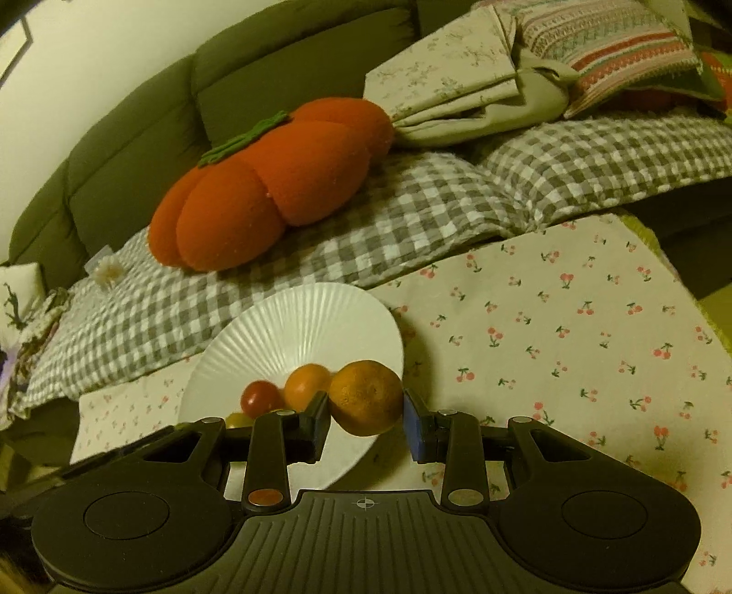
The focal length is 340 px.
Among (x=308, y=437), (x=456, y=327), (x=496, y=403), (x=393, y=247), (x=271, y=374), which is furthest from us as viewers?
(x=393, y=247)

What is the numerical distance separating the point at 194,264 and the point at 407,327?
9.50 inches

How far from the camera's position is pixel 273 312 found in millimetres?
329

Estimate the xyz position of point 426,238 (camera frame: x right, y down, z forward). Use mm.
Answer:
(58, -76, 327)

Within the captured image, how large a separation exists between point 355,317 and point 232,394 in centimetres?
13.6

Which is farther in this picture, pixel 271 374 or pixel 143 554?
pixel 271 374

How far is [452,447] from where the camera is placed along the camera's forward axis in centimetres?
7.8

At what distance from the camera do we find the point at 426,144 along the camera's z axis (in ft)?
1.476

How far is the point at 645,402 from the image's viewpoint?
17.0 centimetres

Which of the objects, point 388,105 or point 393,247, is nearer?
point 393,247

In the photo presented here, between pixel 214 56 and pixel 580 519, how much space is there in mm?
1009

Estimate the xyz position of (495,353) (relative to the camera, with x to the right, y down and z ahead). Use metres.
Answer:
(0.099, 0.029, 0.249)

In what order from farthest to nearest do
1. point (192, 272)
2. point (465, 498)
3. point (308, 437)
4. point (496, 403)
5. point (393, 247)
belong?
point (192, 272) → point (393, 247) → point (496, 403) → point (308, 437) → point (465, 498)

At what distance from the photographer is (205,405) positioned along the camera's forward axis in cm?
28.3

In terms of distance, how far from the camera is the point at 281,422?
9.2 cm

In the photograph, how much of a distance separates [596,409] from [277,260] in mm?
339

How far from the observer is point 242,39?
1.950ft

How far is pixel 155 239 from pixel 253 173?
16.4 cm

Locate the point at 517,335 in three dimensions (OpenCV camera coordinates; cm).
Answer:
(11.9, 1.6, 25.1)

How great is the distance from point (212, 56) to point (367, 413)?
95.8 cm

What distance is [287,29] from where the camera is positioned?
574 mm

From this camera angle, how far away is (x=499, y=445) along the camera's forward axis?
83 mm
